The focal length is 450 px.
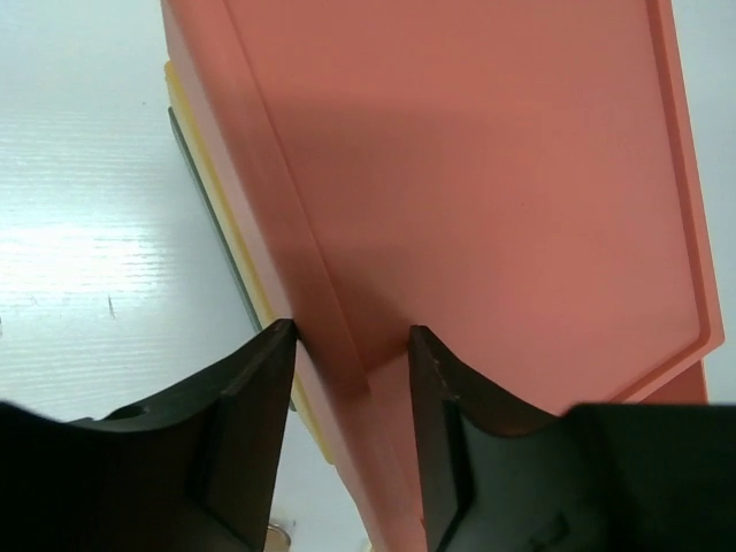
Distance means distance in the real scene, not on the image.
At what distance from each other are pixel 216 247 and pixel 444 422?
0.289m

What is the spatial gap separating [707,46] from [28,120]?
65.6 cm

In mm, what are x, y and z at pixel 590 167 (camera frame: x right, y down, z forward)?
(84, -42, 169)

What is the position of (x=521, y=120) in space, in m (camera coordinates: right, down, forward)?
(0.053, -0.055, 0.155)

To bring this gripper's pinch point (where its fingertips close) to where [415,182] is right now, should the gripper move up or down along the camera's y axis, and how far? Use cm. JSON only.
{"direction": "up", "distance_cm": 4.7}

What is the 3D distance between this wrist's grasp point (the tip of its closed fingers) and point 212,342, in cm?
21.9

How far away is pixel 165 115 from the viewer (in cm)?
30.8

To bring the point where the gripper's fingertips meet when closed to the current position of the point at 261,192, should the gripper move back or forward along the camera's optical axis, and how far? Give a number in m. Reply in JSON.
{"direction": "back", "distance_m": 0.030}

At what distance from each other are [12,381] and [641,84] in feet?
1.268

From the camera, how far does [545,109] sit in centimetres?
15.9

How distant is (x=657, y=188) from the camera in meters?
0.185

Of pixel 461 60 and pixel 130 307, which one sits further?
pixel 130 307

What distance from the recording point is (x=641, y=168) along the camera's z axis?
7.07 inches

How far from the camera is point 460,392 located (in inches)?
3.44

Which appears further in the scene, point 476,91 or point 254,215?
point 476,91

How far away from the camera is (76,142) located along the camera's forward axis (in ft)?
0.955

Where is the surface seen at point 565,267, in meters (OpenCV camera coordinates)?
(0.074, -0.005, 0.169)

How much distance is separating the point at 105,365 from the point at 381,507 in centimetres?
24.9

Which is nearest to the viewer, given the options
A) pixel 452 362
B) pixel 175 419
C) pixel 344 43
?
pixel 175 419

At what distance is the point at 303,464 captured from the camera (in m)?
0.374

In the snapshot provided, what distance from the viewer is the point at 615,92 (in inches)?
6.73

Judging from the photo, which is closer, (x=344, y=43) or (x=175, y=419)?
(x=175, y=419)

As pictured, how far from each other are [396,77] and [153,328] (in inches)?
10.33

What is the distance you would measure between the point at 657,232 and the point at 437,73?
11.8 centimetres

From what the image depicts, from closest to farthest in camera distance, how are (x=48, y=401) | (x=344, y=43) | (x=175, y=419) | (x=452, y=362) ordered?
1. (x=175, y=419)
2. (x=452, y=362)
3. (x=344, y=43)
4. (x=48, y=401)

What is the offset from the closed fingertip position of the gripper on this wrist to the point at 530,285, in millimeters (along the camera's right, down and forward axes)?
(65, -15, 14)

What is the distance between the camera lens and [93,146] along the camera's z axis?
295 millimetres
